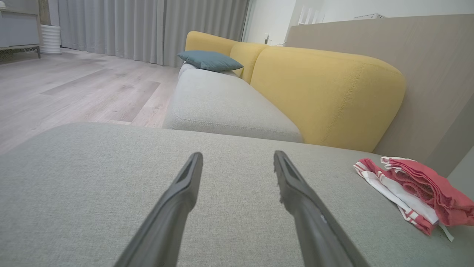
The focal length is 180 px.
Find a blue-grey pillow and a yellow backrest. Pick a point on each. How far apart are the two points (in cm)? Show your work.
Blue-grey pillow: at (208, 60), depth: about 161.6 cm
Yellow backrest: at (336, 91), depth: about 68.2 cm
Difference in the image plane: about 82.9 cm
Depth difference = 161.6 - 68.2 = 93.4 cm
Distance = sqrt(difference in the image plane^2 + depth difference^2) = sqrt(82.9^2 + 93.4^2) = 124.9 cm
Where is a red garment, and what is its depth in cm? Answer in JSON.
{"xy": [428, 185], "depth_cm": 32.5}
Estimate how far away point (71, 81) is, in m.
1.604
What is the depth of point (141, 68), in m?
2.771
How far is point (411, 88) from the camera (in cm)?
70.6
